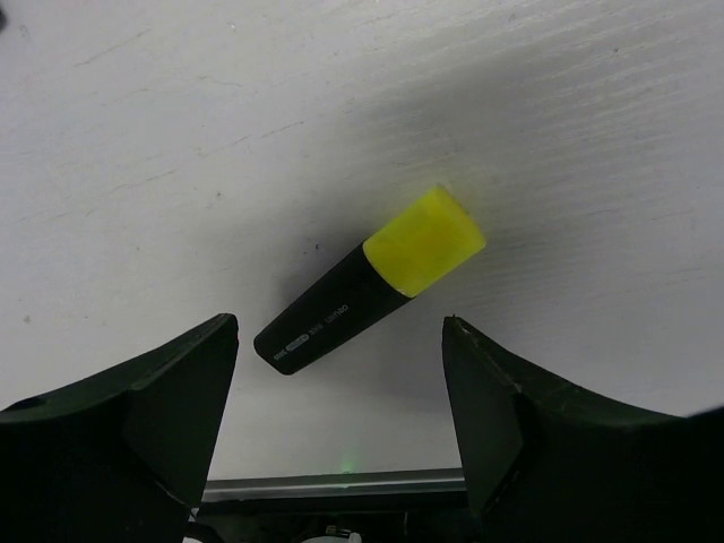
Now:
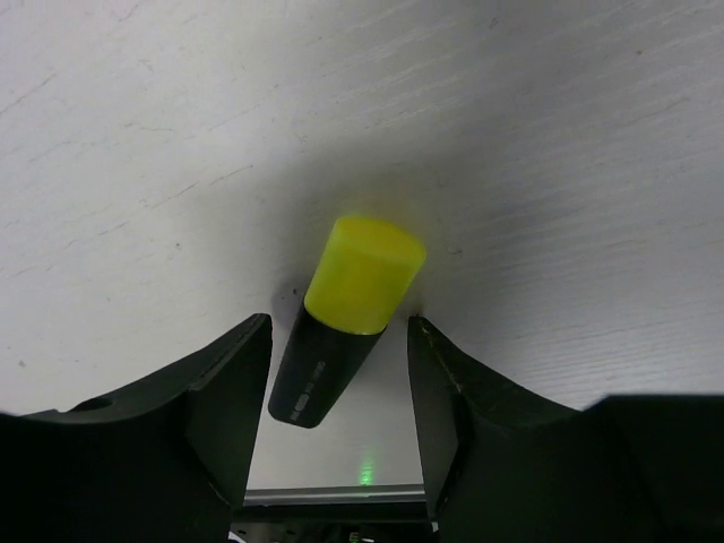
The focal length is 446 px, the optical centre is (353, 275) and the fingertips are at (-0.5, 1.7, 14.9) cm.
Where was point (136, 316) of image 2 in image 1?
[160, 267]
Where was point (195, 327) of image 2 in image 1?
[213, 282]
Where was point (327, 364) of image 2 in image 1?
[348, 311]
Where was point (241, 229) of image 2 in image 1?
[280, 181]
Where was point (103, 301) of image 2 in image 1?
[132, 250]
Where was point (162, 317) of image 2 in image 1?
[184, 269]
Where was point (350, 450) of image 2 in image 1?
[329, 438]
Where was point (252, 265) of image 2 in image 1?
[282, 218]
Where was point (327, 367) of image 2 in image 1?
[346, 313]
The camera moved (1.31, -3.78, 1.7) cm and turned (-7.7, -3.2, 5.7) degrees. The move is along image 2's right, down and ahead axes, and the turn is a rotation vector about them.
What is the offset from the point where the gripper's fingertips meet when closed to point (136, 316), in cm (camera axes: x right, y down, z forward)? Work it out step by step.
In image 1: (160, 267)
Lens distortion: small
Corrected for the turn = (160, 267) rotated by (7.7, 3.2, -5.7) degrees = (185, 225)
Disparity in y = 225 - 316 = -91 px
Pixels from centre = 225 - 275 = -50 px
Depth = (focal length × move down - pixels from centre × move ahead) / disparity = (446 × (-3.78) - (-50) × 1.7) / (-91) = (-1685.88 - (-85)) / (-91) = -1600.88 / (-91) = 17.6 cm
Right of the camera = (x - centre x) × depth / focal length = (136 - 353) × 17.6 / 446 = -8.6 cm
Down from the camera = (y - centre y) × depth / focal length = (316 - 275) × 17.6 / 446 = 1.6 cm
Offset = (right, down, depth) - fingertips = (-8.6, 1.6, 17.6) - (-0.5, 1.7, 14.9) = (-8.1, -0.1, 2.7) cm
Between the fingers? no
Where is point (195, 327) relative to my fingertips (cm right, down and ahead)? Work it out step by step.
In image 1: (213, 282)
Lens distortion: small
Corrected for the turn = (213, 282) rotated by (7.7, 3.2, -5.7) degrees = (238, 235)
Disparity in y = 235 - 327 = -92 px
Pixels from centre = 235 - 275 = -40 px
Depth = (focal length × move down - pixels from centre × move ahead) / disparity = (446 × (-3.78) - (-40) × 1.7) / (-92) = (-1685.88 - (-68)) / (-92) = -1617.88 / (-92) = 17.6 cm
Right of the camera = (x - centre x) × depth / focal length = (195 - 353) × 17.6 / 446 = -6.2 cm
Down from the camera = (y - centre y) × depth / focal length = (327 - 275) × 17.6 / 446 = 2.1 cm
Offset = (right, down, depth) - fingertips = (-6.2, 2.1, 17.6) - (-0.5, 1.7, 14.9) = (-5.7, 0.4, 2.7) cm
Between the fingers? no
